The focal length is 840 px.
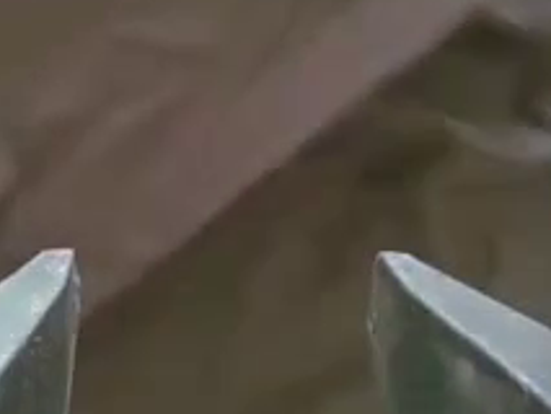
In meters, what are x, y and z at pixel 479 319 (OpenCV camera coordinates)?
(0.019, 0.011, 0.088)

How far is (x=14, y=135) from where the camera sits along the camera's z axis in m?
0.27

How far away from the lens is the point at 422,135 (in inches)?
12.73

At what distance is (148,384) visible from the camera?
0.27 m

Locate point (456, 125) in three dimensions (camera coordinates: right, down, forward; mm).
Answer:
(65, -31, 328)

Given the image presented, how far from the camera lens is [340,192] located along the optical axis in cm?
30.6

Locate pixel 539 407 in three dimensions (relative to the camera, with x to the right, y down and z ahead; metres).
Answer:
(0.020, 0.015, 0.071)

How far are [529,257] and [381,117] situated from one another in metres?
0.07

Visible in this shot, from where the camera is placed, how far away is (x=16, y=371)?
7.4 centimetres

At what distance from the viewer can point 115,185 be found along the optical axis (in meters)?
0.28

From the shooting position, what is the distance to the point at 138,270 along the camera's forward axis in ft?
0.88

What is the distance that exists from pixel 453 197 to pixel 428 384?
235 millimetres

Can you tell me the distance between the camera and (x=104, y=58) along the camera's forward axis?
0.910 feet

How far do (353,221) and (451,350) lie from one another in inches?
8.71

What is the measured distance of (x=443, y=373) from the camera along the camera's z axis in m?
0.09
